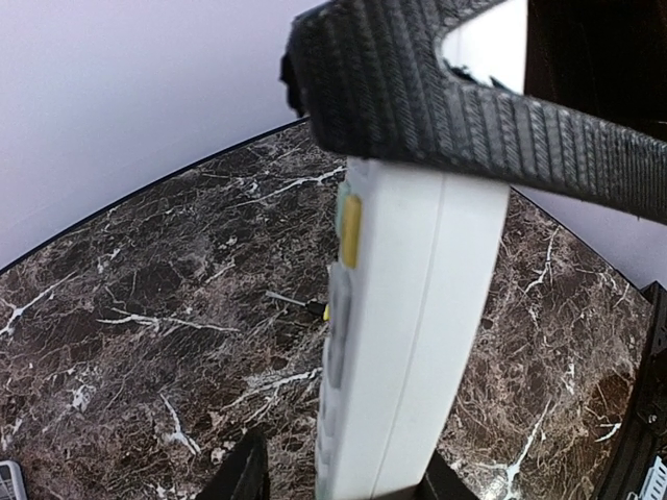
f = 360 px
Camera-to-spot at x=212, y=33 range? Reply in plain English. The camera sees the spot at x=212, y=33 at a depth of 43.4 centimeters.
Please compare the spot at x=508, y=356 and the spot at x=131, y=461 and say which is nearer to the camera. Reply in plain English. Of the spot at x=508, y=356 and the spot at x=131, y=461, the lower depth value goes to the spot at x=131, y=461.
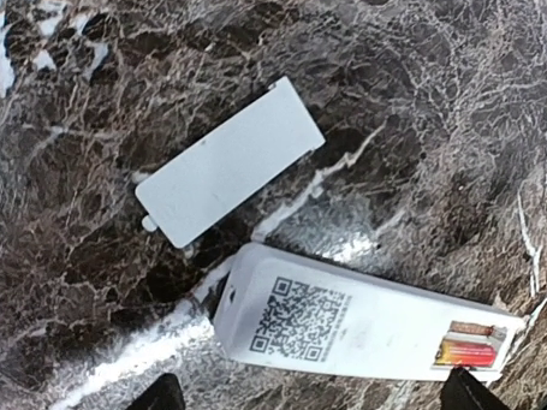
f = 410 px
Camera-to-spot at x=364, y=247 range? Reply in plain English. The camera sees the spot at x=364, y=247 at a depth of 15.6 centimeters.
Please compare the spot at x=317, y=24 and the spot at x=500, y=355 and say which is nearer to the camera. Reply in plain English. Of the spot at x=317, y=24 and the spot at x=500, y=355, the lower depth value goes to the spot at x=317, y=24.
